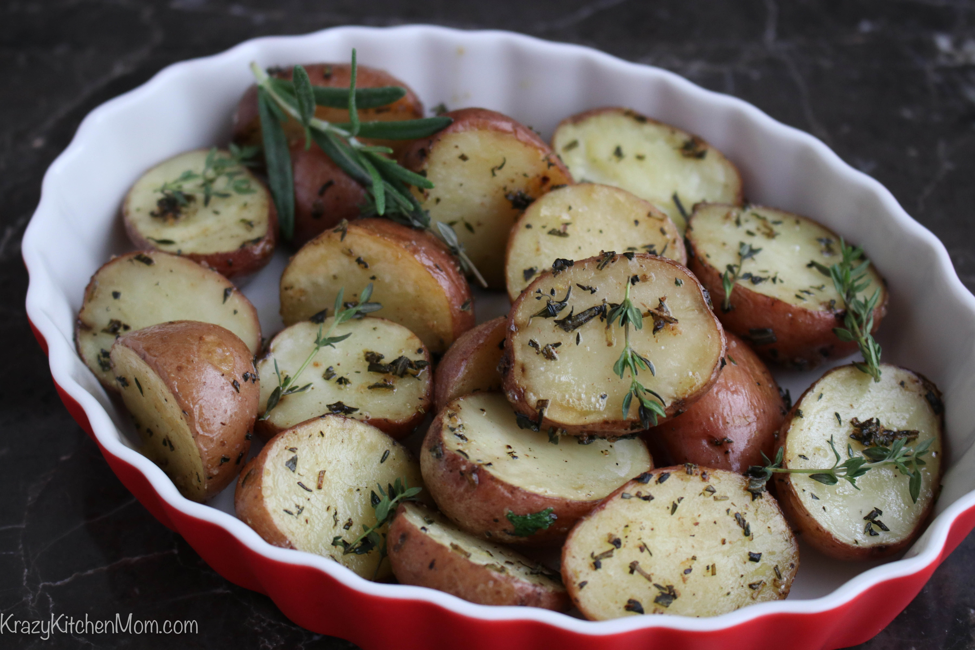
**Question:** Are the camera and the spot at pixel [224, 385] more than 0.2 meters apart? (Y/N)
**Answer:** Y

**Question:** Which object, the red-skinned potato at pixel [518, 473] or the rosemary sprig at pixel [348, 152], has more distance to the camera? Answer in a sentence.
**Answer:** Checking the red-skinned potato at pixel [518, 473] against the rosemary sprig at pixel [348, 152], the farther from the camera turns out to be the rosemary sprig.

